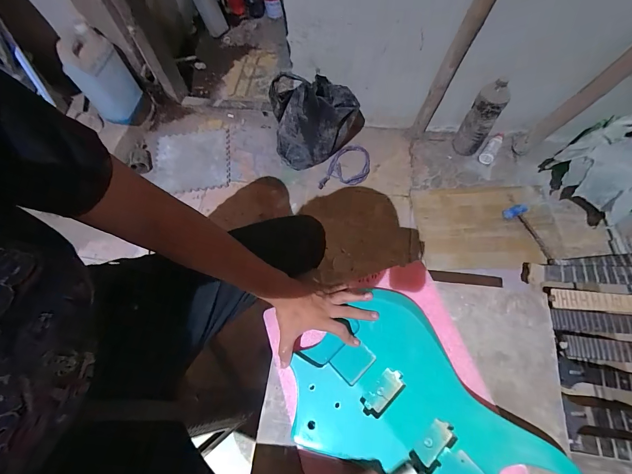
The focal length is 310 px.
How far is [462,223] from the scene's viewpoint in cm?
108.4

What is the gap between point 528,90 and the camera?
3.604ft

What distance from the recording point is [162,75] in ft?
4.059

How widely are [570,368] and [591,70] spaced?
918mm

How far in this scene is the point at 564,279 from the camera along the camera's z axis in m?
0.923

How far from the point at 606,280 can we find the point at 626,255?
152 millimetres

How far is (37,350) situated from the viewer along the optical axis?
0.302m

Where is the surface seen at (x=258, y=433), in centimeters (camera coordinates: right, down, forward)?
(-9.9, 33.6, 53.0)

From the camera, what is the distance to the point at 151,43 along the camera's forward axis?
3.715ft

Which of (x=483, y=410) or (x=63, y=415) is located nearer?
(x=63, y=415)

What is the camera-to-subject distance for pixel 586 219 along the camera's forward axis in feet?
3.547

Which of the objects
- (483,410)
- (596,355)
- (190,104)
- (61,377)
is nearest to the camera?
(61,377)

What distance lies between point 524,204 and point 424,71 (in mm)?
590

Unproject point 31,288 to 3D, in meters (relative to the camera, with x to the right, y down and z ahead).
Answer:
(-0.262, 0.047, 0.286)

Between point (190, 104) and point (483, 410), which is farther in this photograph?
point (190, 104)

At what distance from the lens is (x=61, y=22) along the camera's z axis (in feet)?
3.359

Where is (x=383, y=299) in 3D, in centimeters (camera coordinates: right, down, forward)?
(12.0, 11.0, 54.8)

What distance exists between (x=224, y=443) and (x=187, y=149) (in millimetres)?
1084

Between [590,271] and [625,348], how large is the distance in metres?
0.217

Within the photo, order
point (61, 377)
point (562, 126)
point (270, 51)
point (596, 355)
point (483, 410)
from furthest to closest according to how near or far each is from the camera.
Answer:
point (270, 51), point (562, 126), point (596, 355), point (483, 410), point (61, 377)

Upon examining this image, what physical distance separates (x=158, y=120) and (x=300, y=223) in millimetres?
1118

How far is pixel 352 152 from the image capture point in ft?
4.046

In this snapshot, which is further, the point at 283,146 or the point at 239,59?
the point at 239,59
